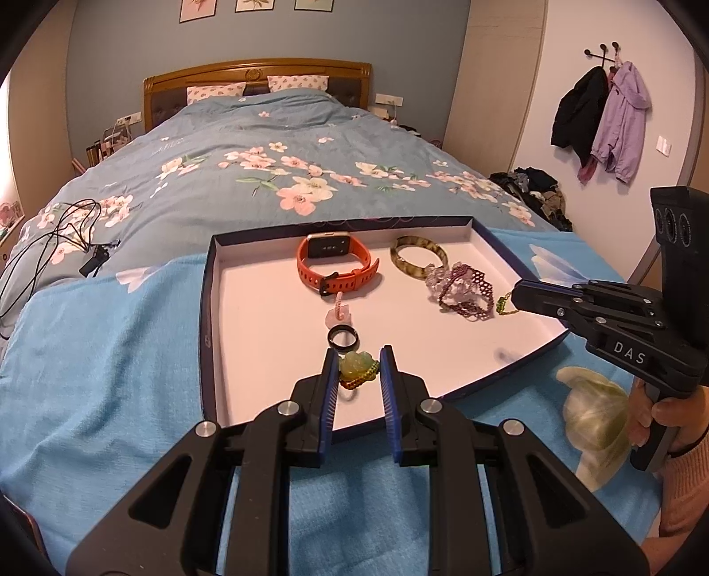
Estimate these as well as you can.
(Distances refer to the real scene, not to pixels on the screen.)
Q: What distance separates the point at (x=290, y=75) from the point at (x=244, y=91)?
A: roughly 352 millimeters
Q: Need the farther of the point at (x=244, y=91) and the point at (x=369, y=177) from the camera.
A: the point at (x=244, y=91)
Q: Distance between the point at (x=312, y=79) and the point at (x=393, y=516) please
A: roughly 2116 millimeters
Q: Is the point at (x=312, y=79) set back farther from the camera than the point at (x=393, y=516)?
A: yes
